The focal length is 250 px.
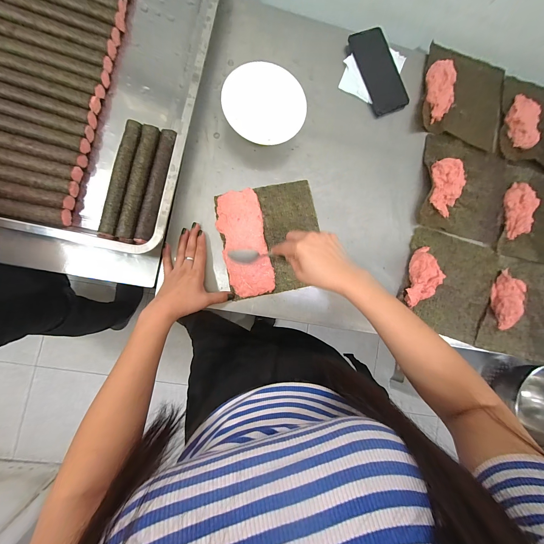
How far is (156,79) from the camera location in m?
0.468

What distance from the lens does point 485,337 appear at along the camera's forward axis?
0.501m

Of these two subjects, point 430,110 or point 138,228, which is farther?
point 430,110

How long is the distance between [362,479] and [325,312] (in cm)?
33.9

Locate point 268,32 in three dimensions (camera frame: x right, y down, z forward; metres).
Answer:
(-0.006, -0.478, 0.509)

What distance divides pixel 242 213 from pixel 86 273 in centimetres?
30.7

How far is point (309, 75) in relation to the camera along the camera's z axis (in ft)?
1.664

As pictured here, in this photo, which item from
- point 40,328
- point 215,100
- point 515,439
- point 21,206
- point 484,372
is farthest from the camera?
point 484,372

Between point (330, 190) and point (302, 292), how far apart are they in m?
0.208

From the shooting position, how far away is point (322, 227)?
1.591 feet

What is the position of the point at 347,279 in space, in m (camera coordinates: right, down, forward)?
(0.098, 0.010, 0.324)

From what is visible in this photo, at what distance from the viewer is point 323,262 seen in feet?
1.078

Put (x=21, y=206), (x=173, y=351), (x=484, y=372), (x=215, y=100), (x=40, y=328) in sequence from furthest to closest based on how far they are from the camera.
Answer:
(x=173, y=351) > (x=484, y=372) > (x=40, y=328) > (x=215, y=100) > (x=21, y=206)

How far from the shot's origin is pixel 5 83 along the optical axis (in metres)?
0.400

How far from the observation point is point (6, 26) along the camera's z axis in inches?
16.11

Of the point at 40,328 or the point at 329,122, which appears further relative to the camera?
the point at 40,328

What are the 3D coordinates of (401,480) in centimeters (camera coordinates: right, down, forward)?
(7.5, 12.0, 14.1)

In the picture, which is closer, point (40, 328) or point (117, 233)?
point (117, 233)

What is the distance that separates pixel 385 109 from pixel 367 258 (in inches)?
12.17

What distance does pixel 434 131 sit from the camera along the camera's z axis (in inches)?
20.68

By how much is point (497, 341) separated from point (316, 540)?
22.69 inches

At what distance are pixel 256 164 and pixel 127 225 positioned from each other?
0.251 m

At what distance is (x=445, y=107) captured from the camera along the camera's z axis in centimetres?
51.6
